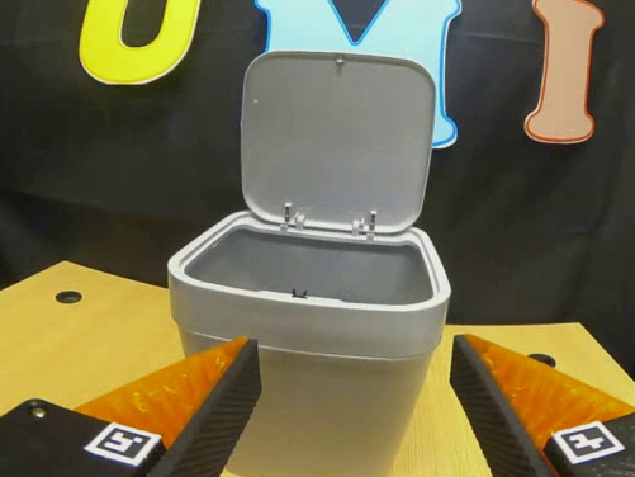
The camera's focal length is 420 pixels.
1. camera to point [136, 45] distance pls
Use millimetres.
Maybe 597 millimetres.
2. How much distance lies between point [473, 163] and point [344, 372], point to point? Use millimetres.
Looks like 494 millimetres.
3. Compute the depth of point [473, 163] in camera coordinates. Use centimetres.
Depth: 61.1 centimetres.
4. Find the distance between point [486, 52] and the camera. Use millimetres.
I'd estimate 535 millimetres.
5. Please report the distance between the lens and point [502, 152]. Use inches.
About 23.7 inches.
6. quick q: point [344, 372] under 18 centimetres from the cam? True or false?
False.
